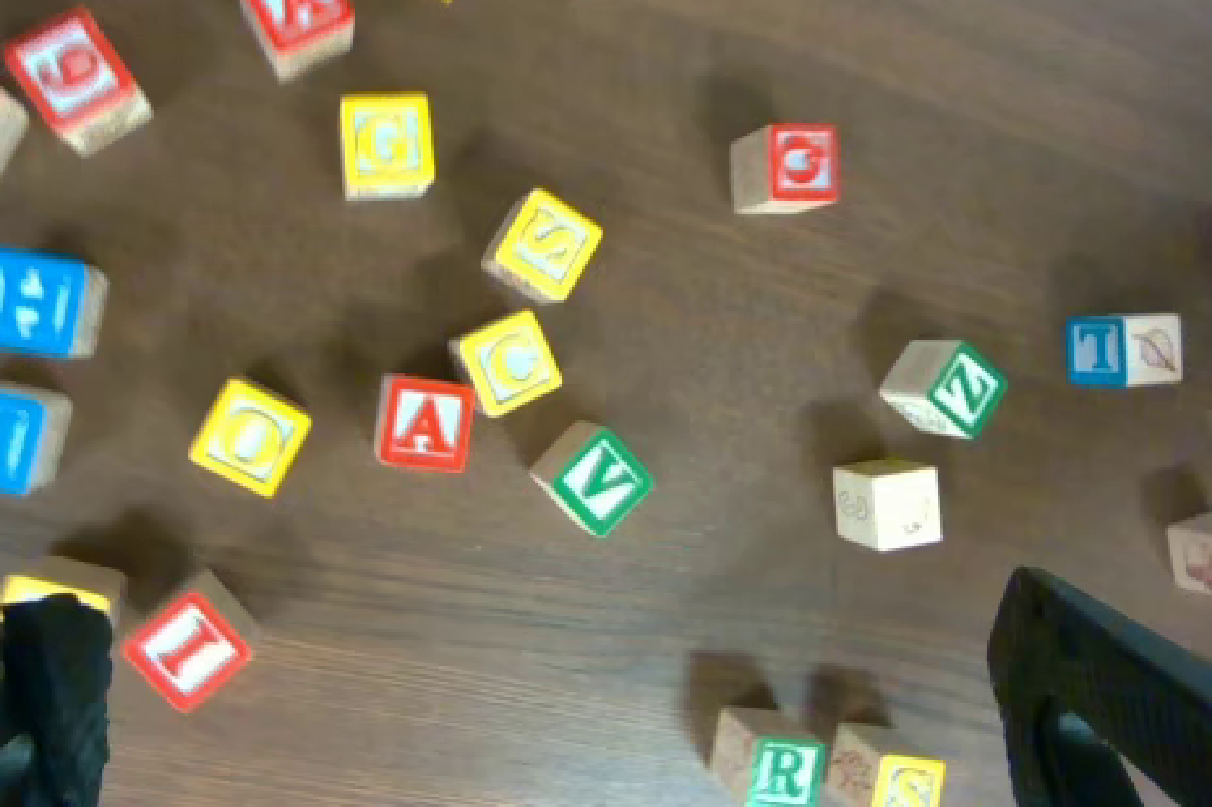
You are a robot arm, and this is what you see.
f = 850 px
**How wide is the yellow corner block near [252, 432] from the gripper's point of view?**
3.0cm

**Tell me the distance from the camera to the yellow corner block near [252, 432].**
28.5cm

